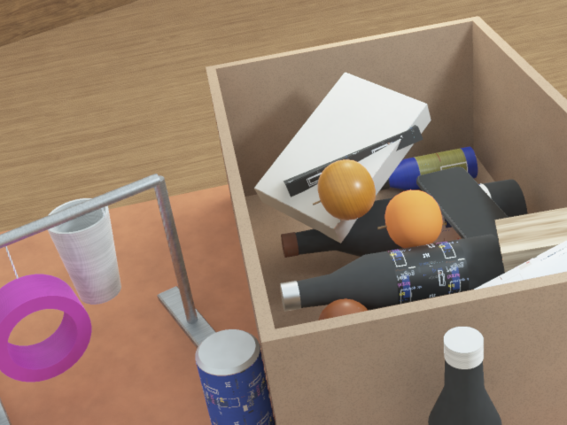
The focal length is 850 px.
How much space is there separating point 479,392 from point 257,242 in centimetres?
57.4

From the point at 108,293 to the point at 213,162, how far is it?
1.745 metres

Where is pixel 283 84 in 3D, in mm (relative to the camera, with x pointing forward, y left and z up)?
(1221, -1, 185)

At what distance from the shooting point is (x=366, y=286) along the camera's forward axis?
867 millimetres

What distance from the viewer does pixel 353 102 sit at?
110.2 cm

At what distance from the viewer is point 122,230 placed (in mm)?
1280

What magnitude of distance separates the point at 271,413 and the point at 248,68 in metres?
0.520

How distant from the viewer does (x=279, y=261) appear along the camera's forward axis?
1158 millimetres

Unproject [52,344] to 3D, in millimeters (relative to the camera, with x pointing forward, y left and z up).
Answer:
(951, 261, -150)

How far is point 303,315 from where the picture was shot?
1.057 m

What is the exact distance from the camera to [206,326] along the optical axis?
104.9 cm

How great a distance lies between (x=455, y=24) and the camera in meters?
1.214

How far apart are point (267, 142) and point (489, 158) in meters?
0.330

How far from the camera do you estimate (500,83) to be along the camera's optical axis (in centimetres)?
115.0

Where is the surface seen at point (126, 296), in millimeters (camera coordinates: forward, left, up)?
(1142, 213, -113)

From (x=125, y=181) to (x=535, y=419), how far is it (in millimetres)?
2040

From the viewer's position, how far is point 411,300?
0.879 m

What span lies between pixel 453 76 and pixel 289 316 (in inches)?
17.97
